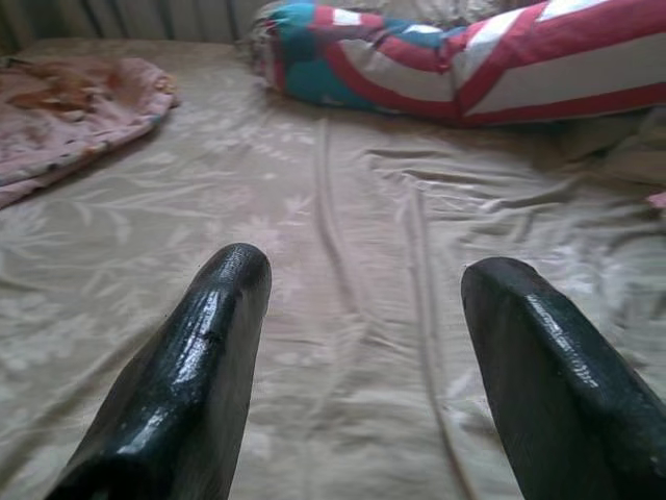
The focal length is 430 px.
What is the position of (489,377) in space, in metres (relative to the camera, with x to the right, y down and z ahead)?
(0.034, 0.028, 0.091)

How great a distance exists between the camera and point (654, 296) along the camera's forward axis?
55.4cm

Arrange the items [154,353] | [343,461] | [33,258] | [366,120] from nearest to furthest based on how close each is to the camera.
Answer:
1. [154,353]
2. [343,461]
3. [33,258]
4. [366,120]

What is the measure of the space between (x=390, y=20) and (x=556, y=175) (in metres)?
0.490

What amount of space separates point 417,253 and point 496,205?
0.198 metres

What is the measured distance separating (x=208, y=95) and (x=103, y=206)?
465mm

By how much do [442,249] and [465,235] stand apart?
53 mm

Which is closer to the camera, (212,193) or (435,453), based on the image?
(435,453)

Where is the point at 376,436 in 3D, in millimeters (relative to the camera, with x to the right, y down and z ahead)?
(41, 179, 402)

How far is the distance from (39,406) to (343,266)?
14.79 inches

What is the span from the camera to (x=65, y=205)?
67.6cm

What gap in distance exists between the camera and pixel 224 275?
8.2 cm

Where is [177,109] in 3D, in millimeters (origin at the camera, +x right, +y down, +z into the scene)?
(-355, -319, 955)

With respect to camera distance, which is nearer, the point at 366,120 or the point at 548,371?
the point at 548,371

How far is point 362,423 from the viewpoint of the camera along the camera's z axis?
16.22 inches

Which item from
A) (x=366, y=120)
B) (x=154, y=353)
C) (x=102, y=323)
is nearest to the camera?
(x=154, y=353)

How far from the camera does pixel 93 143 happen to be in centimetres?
76.2

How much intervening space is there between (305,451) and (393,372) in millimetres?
125

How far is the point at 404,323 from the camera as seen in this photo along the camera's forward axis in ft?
1.674

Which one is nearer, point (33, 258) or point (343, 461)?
point (343, 461)

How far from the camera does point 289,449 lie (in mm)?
394

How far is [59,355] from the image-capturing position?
0.466m

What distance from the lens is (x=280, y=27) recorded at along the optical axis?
0.924 meters
